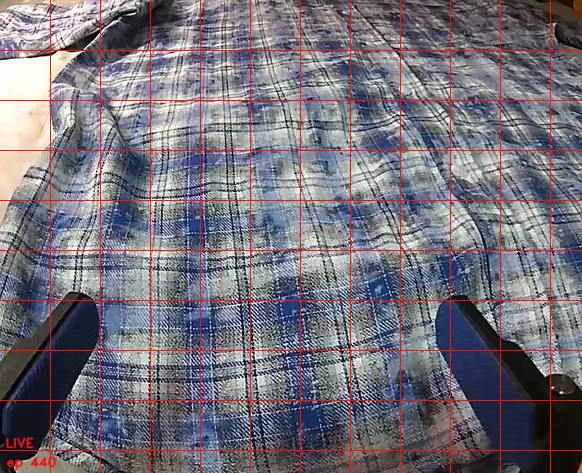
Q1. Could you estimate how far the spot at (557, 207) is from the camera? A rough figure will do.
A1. Approximately 20 centimeters

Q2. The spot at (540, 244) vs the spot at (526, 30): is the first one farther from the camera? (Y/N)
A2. N

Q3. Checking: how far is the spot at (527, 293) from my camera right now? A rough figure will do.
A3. Approximately 17 centimeters

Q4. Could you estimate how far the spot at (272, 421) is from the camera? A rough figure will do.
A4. Approximately 15 centimeters

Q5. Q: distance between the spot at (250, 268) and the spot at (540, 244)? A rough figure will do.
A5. Approximately 15 centimeters

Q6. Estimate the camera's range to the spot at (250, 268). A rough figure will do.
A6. Approximately 20 centimeters

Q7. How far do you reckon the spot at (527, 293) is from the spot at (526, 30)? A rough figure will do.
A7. Approximately 40 centimeters

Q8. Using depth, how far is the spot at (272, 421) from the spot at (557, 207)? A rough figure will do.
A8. Approximately 19 centimeters

